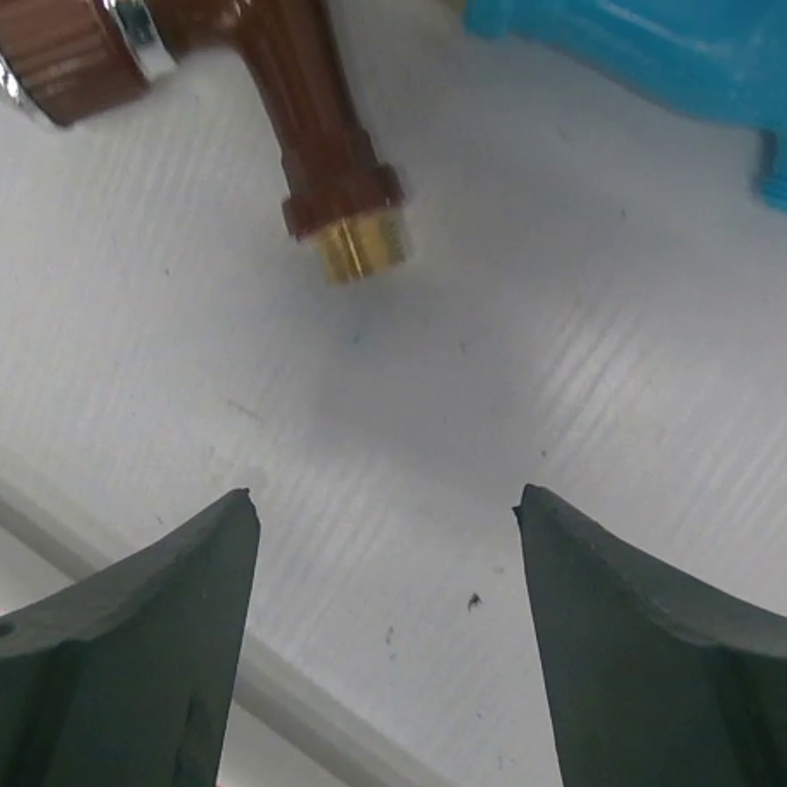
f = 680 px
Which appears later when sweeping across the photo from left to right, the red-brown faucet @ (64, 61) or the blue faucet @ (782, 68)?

The blue faucet

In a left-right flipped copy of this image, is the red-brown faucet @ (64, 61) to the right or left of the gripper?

Right

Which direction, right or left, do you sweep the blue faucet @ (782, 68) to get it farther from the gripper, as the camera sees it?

Right

